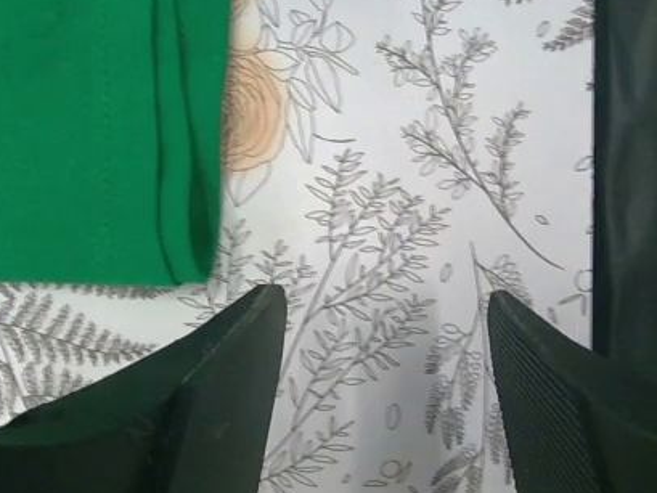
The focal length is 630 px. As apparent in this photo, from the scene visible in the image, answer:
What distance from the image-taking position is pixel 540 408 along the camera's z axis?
3.67 inches

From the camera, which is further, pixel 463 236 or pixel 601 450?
pixel 463 236

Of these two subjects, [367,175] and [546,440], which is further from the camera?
[367,175]

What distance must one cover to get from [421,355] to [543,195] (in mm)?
62

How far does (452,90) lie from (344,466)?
119 millimetres

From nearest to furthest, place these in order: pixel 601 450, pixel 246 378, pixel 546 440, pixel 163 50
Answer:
pixel 601 450 < pixel 546 440 < pixel 246 378 < pixel 163 50

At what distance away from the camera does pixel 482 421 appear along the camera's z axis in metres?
0.194

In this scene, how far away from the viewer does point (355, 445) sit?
7.70 inches

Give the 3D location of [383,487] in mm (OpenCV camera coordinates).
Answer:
(17, 75, 197)

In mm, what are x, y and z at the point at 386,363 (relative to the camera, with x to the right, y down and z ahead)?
(18, 36, 193)

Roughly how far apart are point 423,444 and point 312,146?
0.319 feet

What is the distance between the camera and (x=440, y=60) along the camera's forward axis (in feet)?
0.608

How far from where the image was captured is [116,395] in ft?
0.284

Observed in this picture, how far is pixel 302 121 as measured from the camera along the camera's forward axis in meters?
0.188

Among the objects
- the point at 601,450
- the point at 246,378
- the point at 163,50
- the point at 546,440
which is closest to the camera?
the point at 601,450

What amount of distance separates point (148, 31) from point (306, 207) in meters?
0.067

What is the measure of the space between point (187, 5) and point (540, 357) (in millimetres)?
143

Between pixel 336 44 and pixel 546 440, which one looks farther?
pixel 336 44

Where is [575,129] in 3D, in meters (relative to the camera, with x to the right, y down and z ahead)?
(0.076, -0.036, 0.186)

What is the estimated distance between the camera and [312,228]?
0.624ft

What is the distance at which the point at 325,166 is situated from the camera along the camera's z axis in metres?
0.189

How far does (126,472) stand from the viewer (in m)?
0.065
